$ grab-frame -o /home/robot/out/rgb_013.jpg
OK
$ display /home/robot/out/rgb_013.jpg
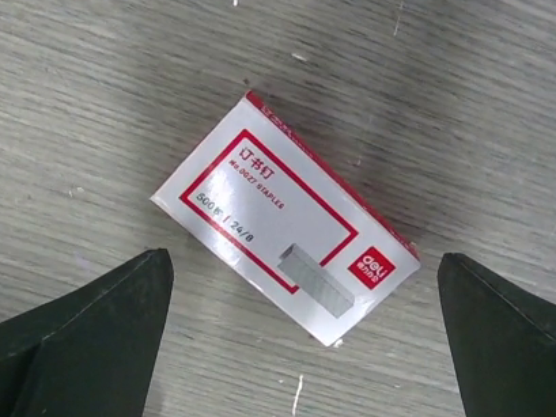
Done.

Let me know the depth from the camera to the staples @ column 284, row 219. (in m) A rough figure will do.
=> 0.15 metres.
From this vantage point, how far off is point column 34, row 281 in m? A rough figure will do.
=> 0.17 metres.
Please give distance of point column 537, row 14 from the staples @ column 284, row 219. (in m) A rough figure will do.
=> 0.09 metres.
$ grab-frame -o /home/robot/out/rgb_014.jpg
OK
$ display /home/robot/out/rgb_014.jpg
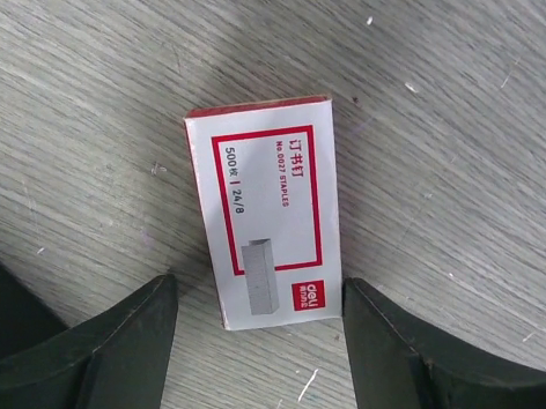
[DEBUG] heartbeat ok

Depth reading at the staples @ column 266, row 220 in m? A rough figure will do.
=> 0.13 metres.
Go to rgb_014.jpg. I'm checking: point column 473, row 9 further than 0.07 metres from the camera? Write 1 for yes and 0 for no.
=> 1
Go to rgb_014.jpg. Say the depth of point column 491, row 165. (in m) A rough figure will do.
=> 0.14 metres.
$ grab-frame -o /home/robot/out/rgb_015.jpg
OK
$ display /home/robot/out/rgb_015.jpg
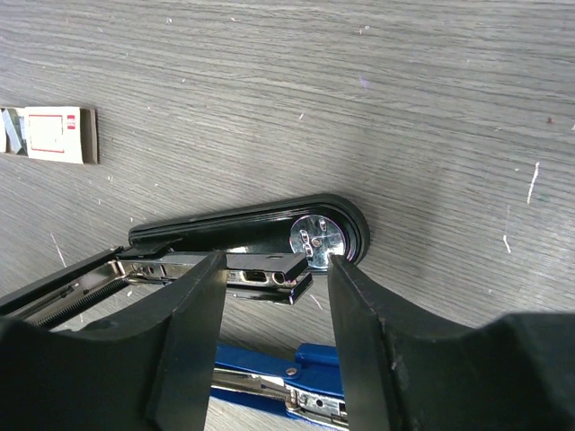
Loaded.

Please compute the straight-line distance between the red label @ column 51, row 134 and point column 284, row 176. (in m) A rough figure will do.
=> 0.18 metres.
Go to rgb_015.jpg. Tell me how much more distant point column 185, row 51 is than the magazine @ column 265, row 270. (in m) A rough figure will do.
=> 0.05 metres.
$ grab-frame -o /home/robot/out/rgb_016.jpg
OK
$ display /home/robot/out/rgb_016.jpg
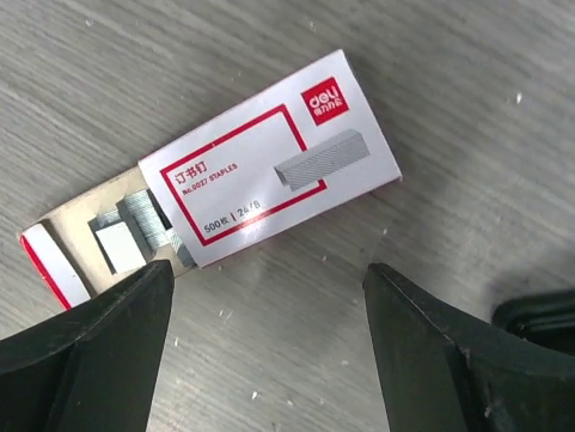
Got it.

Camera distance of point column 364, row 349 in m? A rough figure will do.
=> 0.16 metres.
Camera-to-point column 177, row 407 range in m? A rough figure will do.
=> 0.18 metres.
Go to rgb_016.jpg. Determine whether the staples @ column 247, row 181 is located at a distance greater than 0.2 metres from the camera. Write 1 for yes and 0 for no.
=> 0
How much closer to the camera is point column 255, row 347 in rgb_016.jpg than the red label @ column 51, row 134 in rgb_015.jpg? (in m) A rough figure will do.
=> 0.09 metres.
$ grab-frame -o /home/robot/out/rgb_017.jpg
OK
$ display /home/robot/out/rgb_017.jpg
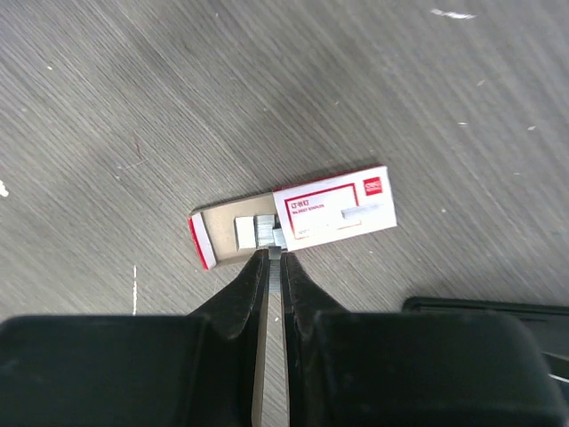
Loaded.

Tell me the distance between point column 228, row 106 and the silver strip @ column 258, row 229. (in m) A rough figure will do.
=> 0.08 metres.
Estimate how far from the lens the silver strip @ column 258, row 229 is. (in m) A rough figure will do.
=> 0.22 metres.
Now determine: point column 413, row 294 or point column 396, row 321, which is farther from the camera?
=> Point column 413, row 294.
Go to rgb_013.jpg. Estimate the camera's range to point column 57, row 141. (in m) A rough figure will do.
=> 0.16 metres.
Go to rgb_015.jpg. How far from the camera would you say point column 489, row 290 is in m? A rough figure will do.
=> 0.15 metres.
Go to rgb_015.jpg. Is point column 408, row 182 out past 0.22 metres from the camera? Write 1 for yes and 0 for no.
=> 0
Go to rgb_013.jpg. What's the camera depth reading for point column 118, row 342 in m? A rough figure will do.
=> 0.12 metres.
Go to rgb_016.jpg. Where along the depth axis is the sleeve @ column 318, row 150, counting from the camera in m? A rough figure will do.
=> 0.13 metres.
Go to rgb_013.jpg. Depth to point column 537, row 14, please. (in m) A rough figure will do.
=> 0.14 metres.
